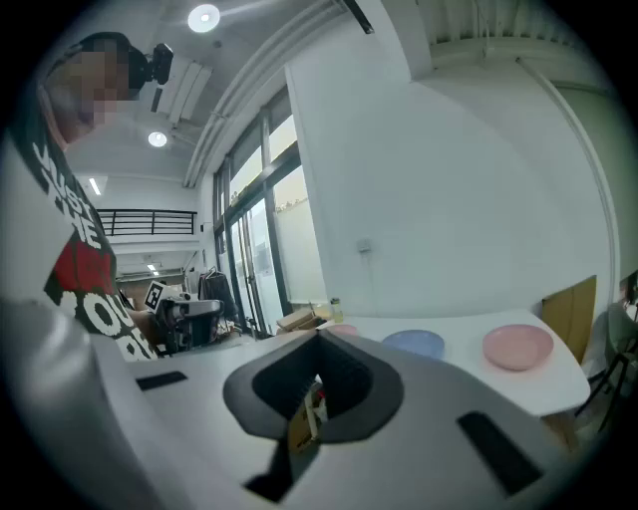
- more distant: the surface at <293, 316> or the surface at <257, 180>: The surface at <257, 180>
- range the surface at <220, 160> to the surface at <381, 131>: 14.9 feet
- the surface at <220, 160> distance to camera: 11.1 feet
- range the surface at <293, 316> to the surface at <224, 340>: 7.9 feet
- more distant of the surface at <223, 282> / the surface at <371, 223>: The surface at <223, 282>
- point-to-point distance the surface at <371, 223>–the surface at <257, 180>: 6.5 feet
